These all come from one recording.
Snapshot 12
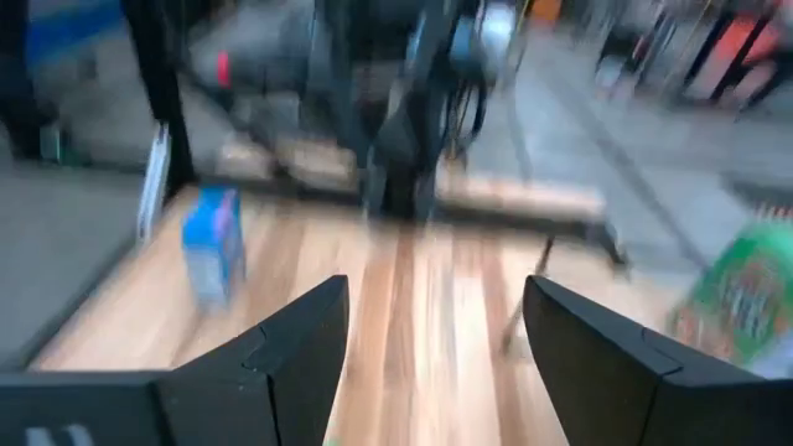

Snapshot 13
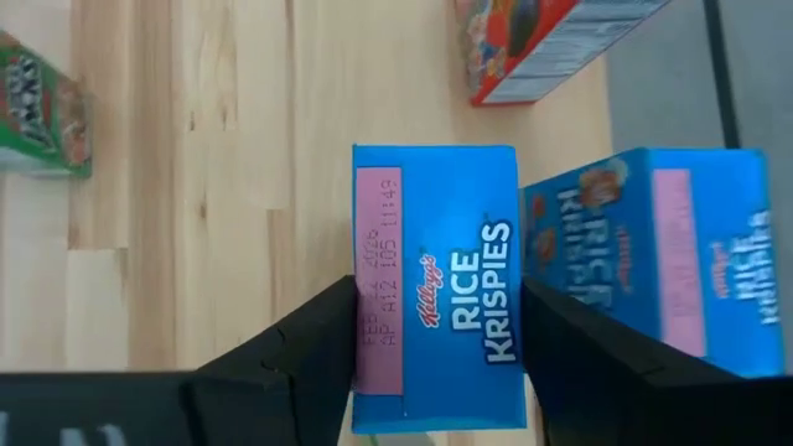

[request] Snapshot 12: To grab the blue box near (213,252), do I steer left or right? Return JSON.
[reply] {"value": "left"}
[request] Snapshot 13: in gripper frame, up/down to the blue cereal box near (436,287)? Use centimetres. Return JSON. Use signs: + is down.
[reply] {"down_cm": -0.8}
